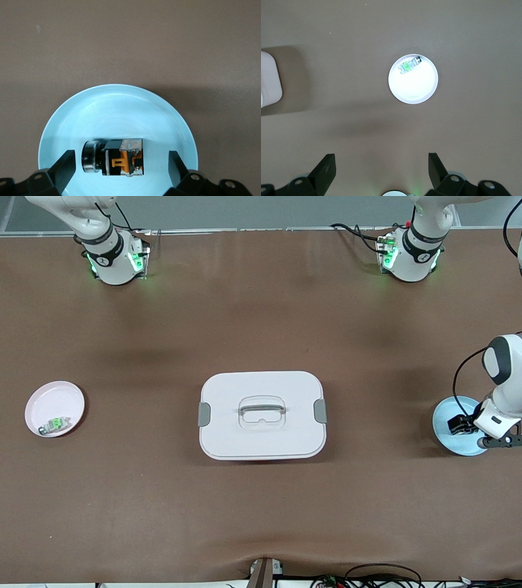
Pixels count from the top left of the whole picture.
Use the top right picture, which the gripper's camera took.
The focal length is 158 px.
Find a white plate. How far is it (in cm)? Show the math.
Location: (416, 87)
Opposite edges: (388, 79), (438, 79)
Span in the image = 438 - 388 = 50 px
Physical span ~ 18.6 cm
Distance from the camera = focal length * physical span / span in the image = 158 * 18.6 / 50 = 58.8 cm
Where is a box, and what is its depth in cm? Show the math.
Location: (268, 77)
Opposite edges: (272, 56), (272, 104)
Span in the image = 104 - 56 = 48 px
Physical span ~ 17.7 cm
Distance from the camera = focal length * physical span / span in the image = 158 * 17.7 / 48 = 58.3 cm
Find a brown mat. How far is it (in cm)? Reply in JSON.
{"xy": [342, 61], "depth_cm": 59.9}
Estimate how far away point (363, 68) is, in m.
0.602
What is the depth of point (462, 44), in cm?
58.0
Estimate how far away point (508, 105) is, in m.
0.612
